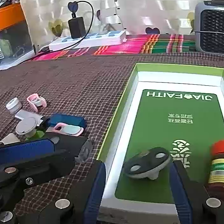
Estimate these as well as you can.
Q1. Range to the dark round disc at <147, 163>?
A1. About 17.1 centimeters

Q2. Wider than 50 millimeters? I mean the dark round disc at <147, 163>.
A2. No

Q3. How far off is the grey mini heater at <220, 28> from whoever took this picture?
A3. About 36.2 centimeters

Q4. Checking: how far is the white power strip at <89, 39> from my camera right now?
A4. About 54.8 centimeters

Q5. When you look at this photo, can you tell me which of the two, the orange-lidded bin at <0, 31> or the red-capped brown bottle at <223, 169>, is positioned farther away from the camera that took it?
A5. The orange-lidded bin

